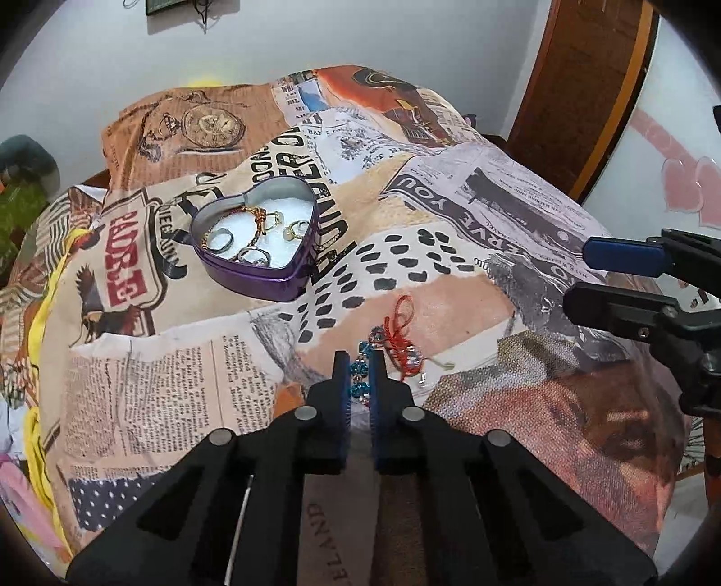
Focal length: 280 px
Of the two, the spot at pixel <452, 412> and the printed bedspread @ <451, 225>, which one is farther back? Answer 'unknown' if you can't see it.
the printed bedspread @ <451, 225>
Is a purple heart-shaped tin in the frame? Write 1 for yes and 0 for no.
1
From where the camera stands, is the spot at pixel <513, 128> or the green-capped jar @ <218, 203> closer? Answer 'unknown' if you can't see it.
unknown
